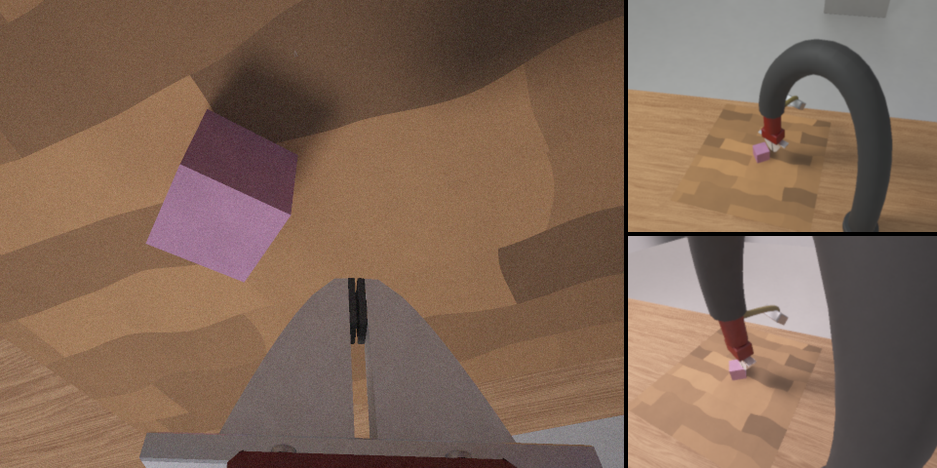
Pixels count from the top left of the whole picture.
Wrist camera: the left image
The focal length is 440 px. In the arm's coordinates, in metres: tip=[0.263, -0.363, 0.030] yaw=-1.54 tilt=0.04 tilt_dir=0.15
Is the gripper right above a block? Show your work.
Block: at (226, 198)
Spot straight below the gripper: (349, 166)
Offset right in the image ≈ -0.043 m
Offset up in the image ≈ 0.012 m (as if seen from straight overhead; perspective puts the point's pixel below the landing spot)
Image right, in the arm's axes = (cos(yaw), sin(yaw)) = (cos(-1.54), sin(-1.54)) = (0.031, -1.000)
Image up, in the arm's axes = (-sin(yaw), cos(yaw)) = (1.000, 0.031)
Move = offset right × image right + offset up × image up = -0.043 × (0.031, -1.000) + 0.012 × (1.000, 0.031) = (0.011, 0.043) m
Goal = tip + move = (0.263, -0.363) + (0.011, 0.043) = (0.274, -0.320) m
Length of the move = √(0.011² + 0.043²) = 0.044 m
Lined up (within 0.02 m)? 0.044 ≥ 0.02, so no
